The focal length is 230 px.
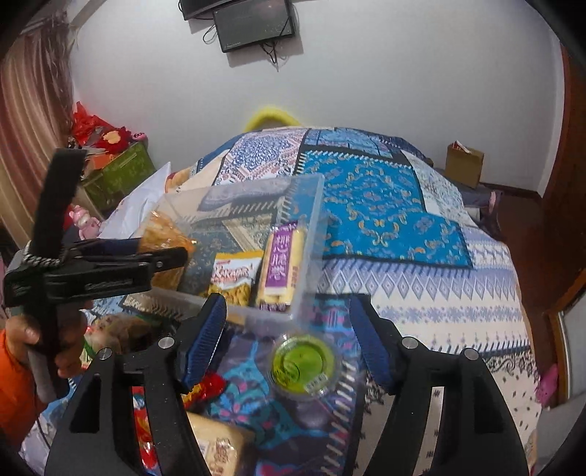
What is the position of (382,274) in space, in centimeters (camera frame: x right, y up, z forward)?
(10.1, -3.3, 22.4)

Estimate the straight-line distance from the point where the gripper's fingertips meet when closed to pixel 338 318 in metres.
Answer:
0.096

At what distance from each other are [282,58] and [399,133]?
763 millimetres

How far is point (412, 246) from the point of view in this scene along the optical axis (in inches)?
9.47

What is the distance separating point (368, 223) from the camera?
0.267 m

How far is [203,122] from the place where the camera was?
1223 millimetres

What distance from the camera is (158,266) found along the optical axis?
16.1 cm

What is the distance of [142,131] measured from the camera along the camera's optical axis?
4.226 feet

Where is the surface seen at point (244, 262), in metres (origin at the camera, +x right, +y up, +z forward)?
(-0.046, -0.021, 0.244)

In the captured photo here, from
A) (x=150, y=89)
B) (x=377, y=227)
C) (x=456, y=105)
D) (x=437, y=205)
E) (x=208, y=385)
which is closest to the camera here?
(x=208, y=385)

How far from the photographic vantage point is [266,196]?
1.103ft

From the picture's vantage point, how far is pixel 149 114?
118.4cm

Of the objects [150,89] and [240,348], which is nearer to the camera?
[240,348]

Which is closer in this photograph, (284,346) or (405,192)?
(284,346)

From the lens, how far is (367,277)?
0.224 meters

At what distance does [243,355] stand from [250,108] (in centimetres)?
129.5

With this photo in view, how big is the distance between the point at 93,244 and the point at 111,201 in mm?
1490

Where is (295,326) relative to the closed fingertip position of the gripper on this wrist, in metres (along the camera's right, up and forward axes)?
(0.005, -0.025, 0.029)

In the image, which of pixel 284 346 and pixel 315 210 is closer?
pixel 284 346

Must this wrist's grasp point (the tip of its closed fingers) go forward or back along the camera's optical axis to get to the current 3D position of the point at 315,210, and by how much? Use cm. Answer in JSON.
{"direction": "forward", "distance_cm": 6.9}

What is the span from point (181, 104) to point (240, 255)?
140.2 cm

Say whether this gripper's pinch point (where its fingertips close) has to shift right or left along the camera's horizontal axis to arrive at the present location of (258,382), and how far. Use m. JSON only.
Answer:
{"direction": "left", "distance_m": 0.026}

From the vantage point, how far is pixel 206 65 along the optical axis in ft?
3.085

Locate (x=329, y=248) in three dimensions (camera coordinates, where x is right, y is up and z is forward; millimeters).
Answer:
(49, -6, 257)

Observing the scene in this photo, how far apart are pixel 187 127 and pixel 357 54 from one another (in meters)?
1.123

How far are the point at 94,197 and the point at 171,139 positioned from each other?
28.78 inches

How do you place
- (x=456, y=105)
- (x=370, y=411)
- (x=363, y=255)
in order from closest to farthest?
1. (x=370, y=411)
2. (x=363, y=255)
3. (x=456, y=105)
